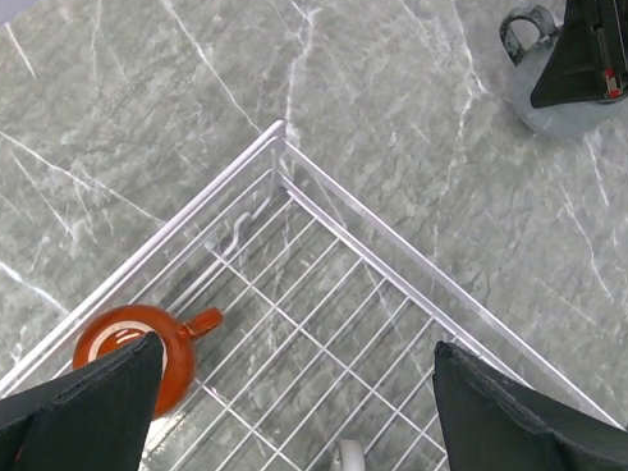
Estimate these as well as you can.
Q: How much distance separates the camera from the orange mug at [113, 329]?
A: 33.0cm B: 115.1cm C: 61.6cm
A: A
